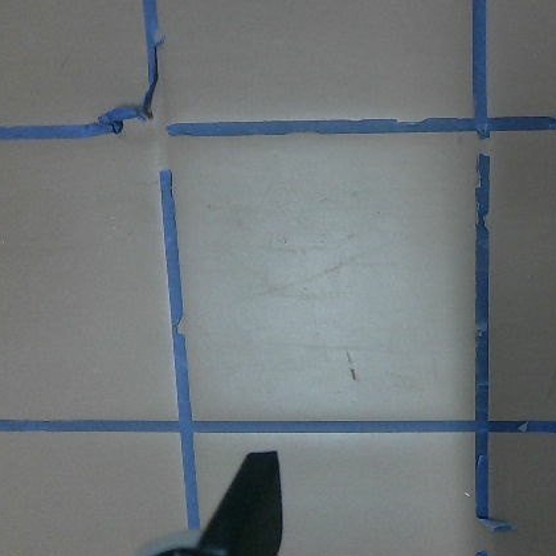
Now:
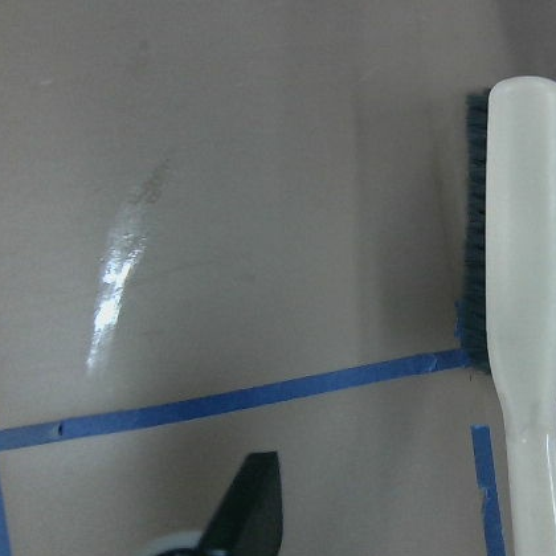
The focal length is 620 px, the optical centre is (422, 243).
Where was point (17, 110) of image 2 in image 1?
[531, 238]
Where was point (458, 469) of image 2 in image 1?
out of view
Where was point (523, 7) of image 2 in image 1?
out of view
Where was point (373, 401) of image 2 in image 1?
out of view
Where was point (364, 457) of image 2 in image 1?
out of view
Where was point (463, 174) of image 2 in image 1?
out of view
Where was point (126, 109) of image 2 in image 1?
out of view
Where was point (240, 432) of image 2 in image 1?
out of view
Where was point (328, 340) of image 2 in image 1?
out of view
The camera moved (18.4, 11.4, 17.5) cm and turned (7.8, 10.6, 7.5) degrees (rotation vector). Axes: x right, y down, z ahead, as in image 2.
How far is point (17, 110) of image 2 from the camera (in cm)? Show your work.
Same point in image 1: (531, 238)
Lens distortion: small
Without the rotation = (531, 238) rotated by (-7.8, -10.6, -7.5) degrees = (420, 316)
Shift in x = 420 - 17 = 403 px
Pixels from centre = 420 - 422 = -2 px
Depth = (focal length * move right - pixels from centre * move ahead) / shift = (620 * 18.4 - (-2) * 17.5) / 403 = (11408 - (-35)) / 403 = 11443 / 403 = 28.4 cm
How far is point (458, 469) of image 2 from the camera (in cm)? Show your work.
Same point in image 1: out of view, so can't triangulate
Estimated depth: about 32.3 cm
